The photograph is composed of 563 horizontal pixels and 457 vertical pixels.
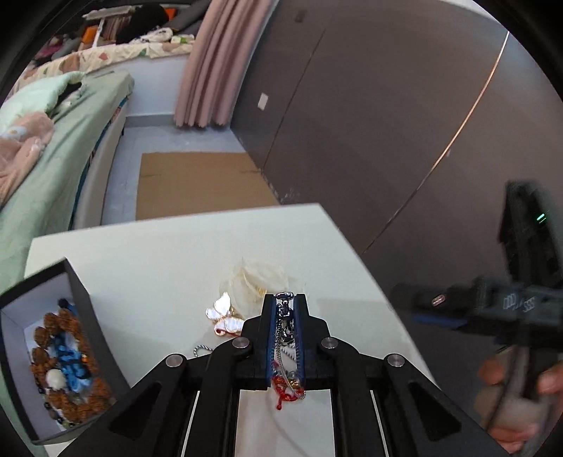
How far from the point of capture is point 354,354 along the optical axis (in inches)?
2.81

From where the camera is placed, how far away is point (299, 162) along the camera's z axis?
90.9 cm

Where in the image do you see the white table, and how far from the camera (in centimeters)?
(158, 260), 19.6 centimeters

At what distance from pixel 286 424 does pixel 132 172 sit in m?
1.169

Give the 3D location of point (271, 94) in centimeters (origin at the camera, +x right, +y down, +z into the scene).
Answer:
(-6.9, -84.1, 100.2)

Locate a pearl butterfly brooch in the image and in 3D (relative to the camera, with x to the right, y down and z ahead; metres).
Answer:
[223,315], at (-0.055, 0.065, 0.187)

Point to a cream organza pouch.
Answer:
(259,285)

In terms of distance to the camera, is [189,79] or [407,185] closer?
[407,185]

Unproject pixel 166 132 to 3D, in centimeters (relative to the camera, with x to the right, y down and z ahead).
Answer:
(-81.0, -78.3, 120.2)

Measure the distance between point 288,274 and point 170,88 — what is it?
1.579 m

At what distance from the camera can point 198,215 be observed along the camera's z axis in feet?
0.833

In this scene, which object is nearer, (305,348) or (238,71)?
(305,348)

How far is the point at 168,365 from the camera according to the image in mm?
63

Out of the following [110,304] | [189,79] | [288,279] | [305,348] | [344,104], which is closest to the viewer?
[305,348]

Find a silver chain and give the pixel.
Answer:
(284, 329)

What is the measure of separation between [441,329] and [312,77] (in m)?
1.075

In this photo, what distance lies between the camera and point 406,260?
571 mm

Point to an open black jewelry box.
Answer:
[46,355]

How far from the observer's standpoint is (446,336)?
0.460 metres

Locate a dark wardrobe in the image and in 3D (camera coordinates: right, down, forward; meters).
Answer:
[387, 105], at (0.326, -0.434, 0.519)

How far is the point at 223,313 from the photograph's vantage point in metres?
0.188

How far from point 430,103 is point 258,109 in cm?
101.3

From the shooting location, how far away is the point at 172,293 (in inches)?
7.13
